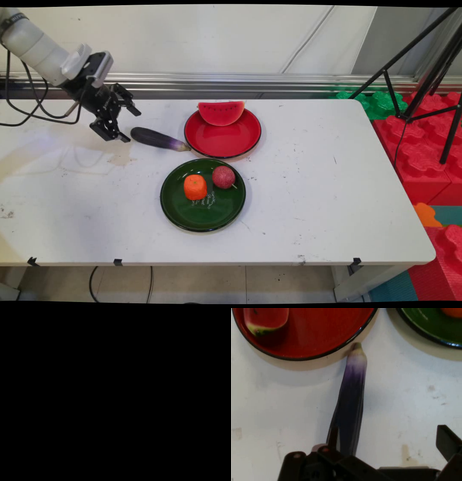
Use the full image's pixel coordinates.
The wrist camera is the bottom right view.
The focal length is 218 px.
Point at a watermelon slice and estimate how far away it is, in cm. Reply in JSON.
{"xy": [265, 320], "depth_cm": 32.0}
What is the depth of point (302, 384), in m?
0.349
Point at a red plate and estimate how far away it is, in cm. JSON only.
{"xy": [321, 340], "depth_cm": 35.0}
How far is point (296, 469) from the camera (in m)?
0.108
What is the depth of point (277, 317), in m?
0.334
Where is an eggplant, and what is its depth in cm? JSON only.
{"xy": [352, 412], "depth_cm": 28.8}
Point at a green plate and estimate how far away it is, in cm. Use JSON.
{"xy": [426, 326], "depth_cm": 30.6}
